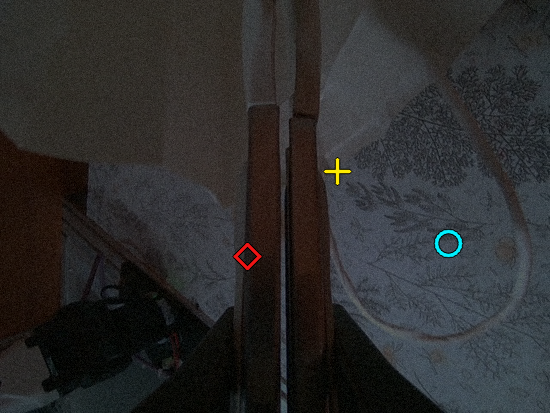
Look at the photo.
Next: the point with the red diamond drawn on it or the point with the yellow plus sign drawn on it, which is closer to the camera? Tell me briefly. The point with the red diamond drawn on it is closer.
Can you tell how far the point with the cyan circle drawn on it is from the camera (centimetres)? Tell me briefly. The depth is 24.1 cm.
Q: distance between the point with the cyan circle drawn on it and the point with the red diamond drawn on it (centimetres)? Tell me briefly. Looks like 20.9 cm.
